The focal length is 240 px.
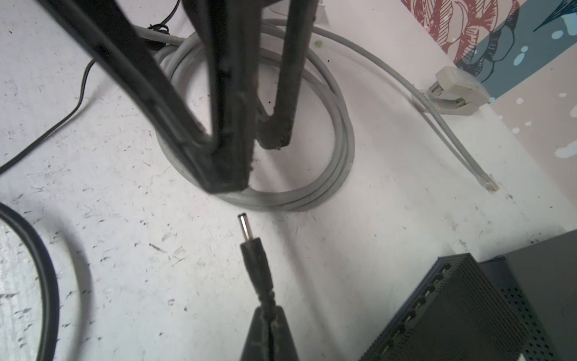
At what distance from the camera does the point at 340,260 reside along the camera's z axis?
0.623 feet

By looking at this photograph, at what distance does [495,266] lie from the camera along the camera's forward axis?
23.1 cm

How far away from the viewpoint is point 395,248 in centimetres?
21.5

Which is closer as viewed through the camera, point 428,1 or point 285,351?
point 285,351

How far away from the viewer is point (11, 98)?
0.14 meters

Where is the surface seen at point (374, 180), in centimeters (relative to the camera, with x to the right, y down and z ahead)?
(8.3, 0.0, 23.9)

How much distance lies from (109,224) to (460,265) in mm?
256

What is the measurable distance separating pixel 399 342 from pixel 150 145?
211 millimetres

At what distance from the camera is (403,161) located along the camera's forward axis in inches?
10.54

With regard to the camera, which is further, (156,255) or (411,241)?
(411,241)

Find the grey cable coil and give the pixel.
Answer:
(338,150)

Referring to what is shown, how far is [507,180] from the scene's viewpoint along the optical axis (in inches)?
12.86

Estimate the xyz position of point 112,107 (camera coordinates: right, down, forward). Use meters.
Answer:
(-0.134, -0.052, 0.170)

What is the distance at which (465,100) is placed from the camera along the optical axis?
1.074 feet

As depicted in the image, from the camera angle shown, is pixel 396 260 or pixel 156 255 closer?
pixel 156 255

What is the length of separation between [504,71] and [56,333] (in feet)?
1.95

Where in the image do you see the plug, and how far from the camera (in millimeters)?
[254,257], 82 millimeters

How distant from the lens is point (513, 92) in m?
0.41

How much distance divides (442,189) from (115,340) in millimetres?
308
